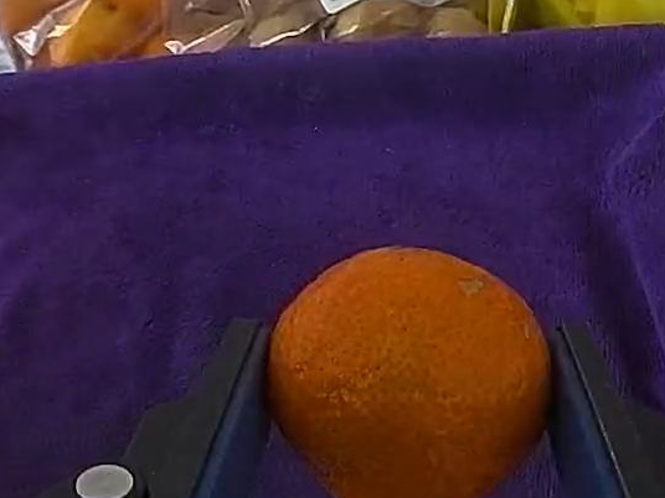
Looking at this photo, what's the depth of the orange at <411, 380>?
95 mm
How far is the purple towel at <60, 235> from where the picture was taken?
253 mm
Judging by the image, how wide do you think the orange at <411, 380> is?
38 mm
If you measured straight from the orange at <411, 380> to the purple towel at <60, 235> with a ruler, what would you get?
201 mm
